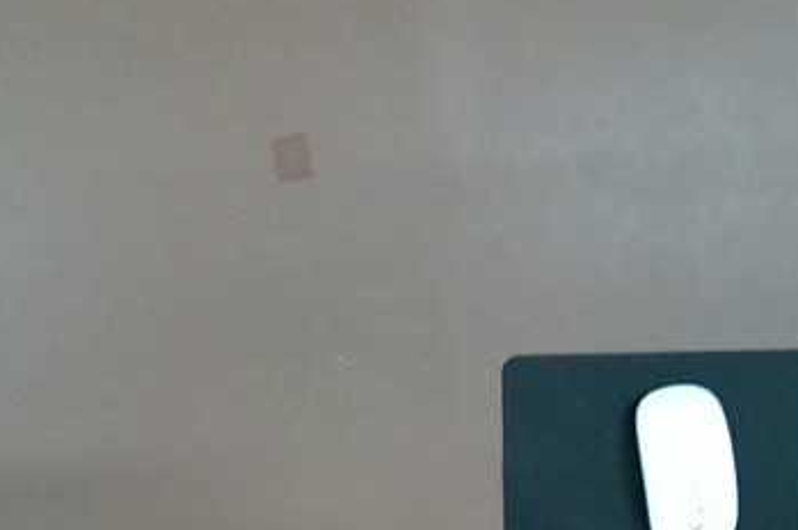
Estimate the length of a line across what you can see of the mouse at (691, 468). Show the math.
True span ≈ 6.2 cm
Endpoints: (640, 476), (735, 462)
Span in pixels = sqrt((735 - 640)^2 + (476 - 462)^2) = 96 px
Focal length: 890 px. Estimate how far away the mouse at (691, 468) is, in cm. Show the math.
Distance = focal length * true span / span in pixels = 890 * 6.2 / 96 = 57.5 cm
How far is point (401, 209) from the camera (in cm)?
58.1
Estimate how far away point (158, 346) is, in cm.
59.3
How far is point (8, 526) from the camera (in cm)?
60.7
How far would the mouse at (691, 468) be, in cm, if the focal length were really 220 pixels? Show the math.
Distance = focal length * true span / span in pixels = 220 * 6.2 / 96 = 14.2 cm
